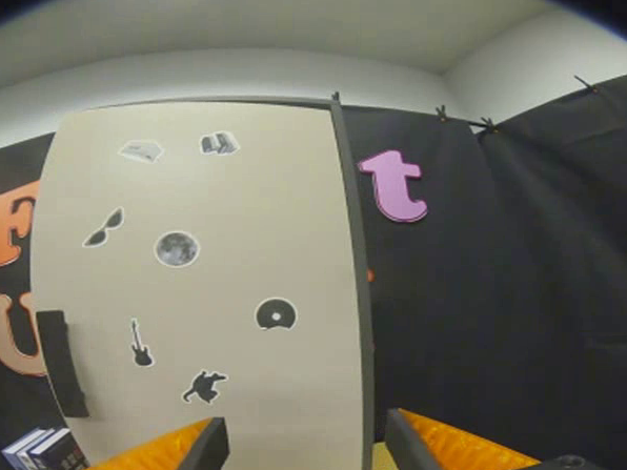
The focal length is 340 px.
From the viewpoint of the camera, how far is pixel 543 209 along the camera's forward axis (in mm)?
950

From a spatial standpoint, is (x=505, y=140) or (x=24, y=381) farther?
(x=505, y=140)

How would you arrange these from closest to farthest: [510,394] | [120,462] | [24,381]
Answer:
[120,462] < [24,381] < [510,394]

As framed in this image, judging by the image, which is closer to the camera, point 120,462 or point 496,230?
point 120,462

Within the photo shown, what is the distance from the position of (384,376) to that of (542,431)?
0.617 metres

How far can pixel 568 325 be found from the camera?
0.809m

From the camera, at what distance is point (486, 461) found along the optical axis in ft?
0.256

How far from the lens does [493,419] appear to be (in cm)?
86.8

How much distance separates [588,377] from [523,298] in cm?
37.5

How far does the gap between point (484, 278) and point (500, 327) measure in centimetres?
19.0

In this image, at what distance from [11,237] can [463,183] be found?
140.1 cm

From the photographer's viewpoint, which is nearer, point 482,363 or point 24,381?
point 24,381

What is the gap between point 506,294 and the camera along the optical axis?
3.237 ft

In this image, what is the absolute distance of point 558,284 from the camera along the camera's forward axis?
2.862 feet

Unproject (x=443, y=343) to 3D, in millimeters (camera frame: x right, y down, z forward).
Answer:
(390, 350, 919)

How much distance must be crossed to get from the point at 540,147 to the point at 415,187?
1.684 feet

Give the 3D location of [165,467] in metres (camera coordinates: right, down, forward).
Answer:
(-0.050, 0.086, 0.082)

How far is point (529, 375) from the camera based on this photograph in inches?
34.09

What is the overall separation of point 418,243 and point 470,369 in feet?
1.560

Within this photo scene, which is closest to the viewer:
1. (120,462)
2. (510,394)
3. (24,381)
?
(120,462)

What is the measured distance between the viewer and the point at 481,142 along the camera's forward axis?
1203 mm

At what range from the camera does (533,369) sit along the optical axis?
86.2 cm

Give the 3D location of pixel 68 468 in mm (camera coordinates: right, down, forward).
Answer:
(-473, 472, 375)
